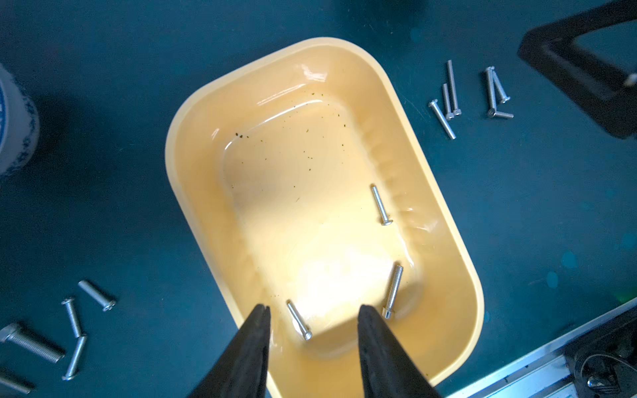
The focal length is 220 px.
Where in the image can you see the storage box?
(204, 192)

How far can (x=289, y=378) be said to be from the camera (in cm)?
17.6

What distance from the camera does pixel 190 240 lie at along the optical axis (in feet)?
0.673

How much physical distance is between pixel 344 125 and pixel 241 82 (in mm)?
103

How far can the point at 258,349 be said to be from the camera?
7.8 cm

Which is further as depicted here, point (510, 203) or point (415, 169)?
point (510, 203)

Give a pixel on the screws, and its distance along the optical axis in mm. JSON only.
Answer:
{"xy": [381, 205], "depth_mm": 217}

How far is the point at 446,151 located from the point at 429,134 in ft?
0.079

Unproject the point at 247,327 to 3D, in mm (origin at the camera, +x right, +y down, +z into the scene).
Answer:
(-24, 44, 79)

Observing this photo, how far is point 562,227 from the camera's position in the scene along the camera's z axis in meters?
0.241

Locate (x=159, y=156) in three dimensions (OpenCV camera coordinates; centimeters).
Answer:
(-14.3, -3.1, 20.4)

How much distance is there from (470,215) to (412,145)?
12.9cm

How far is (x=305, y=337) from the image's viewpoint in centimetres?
20.7

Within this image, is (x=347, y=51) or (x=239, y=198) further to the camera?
(x=239, y=198)

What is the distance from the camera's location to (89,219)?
198 millimetres

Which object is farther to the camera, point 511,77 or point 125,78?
point 511,77

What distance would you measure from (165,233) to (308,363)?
171 mm

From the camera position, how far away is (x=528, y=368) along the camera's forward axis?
235 millimetres

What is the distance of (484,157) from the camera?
0.234 metres
